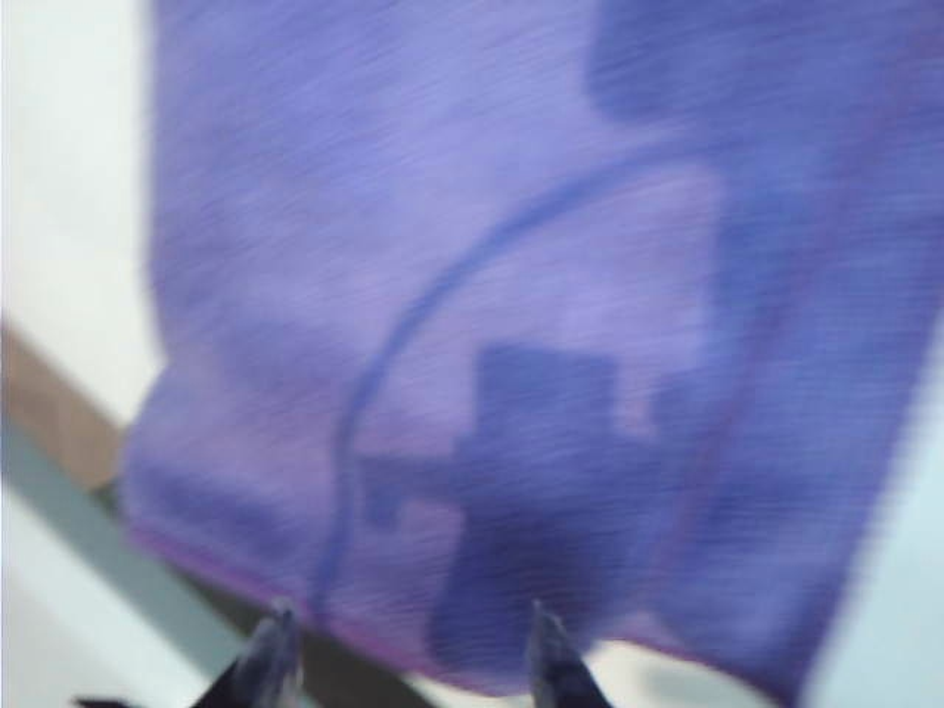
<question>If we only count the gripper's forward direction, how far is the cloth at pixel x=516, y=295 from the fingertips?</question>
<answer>5.7 cm forward.</answer>
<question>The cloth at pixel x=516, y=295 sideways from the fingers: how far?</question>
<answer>About 1.5 cm right, I think.</answer>
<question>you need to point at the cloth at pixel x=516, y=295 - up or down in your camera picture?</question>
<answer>Shift up.</answer>
